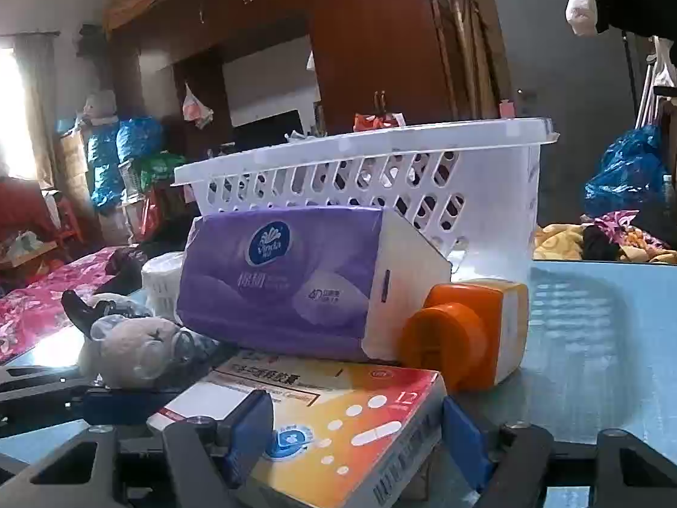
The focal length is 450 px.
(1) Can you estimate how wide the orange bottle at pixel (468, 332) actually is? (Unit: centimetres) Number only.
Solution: 4.8
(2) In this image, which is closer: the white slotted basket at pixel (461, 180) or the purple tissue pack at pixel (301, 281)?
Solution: purple tissue pack
